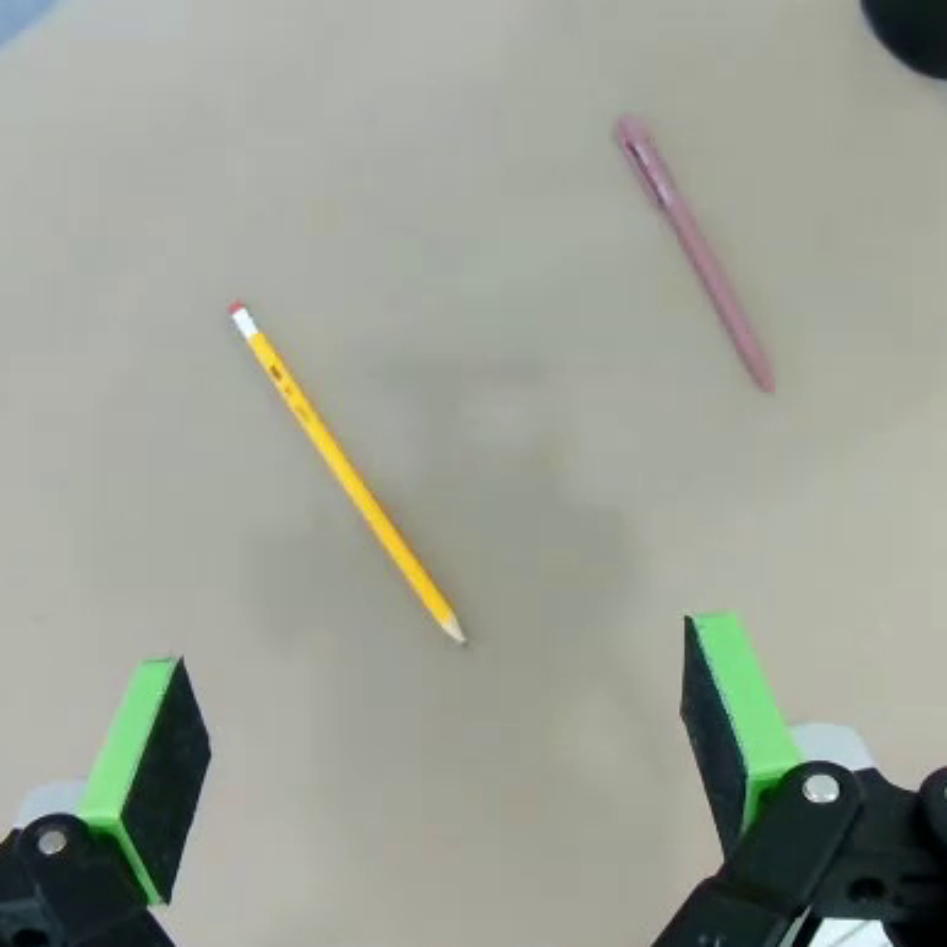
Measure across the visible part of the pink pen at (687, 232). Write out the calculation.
Physical span: about 14.0 cm
Edge pixels: (623, 119), (774, 383)
Span in the image = sqrt((774 - 623)^2 + (383 - 119)^2) = 304 px
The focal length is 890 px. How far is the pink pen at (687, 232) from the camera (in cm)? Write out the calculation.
Distance from the camera = focal length * physical span / span in the image = 890 * 14.0 / 304 = 41.0 cm
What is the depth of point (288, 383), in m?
0.39
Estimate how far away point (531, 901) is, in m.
0.38
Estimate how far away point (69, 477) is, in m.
0.40
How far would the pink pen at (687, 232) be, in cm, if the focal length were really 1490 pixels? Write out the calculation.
Distance from the camera = focal length * physical span / span in the image = 1490 * 14.0 / 304 = 68.6 cm
